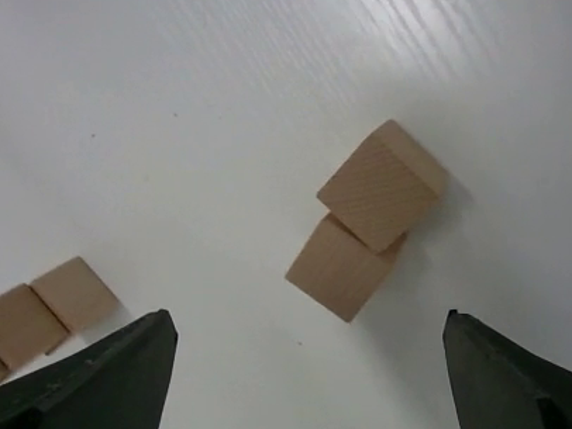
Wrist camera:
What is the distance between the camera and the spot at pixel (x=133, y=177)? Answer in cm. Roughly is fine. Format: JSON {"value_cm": 25}
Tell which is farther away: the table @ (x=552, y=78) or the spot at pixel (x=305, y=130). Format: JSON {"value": "spot at pixel (x=305, y=130)"}
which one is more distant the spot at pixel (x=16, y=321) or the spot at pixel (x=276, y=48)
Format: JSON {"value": "spot at pixel (x=16, y=321)"}
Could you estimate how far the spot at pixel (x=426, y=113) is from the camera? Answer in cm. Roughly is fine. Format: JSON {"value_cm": 19}
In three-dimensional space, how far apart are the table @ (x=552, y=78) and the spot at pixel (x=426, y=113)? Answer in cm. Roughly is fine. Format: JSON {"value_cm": 4}
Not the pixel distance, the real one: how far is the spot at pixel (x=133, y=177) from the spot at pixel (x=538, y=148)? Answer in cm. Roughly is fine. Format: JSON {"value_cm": 17}
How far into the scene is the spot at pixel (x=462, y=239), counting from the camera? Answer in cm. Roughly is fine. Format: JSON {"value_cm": 20}
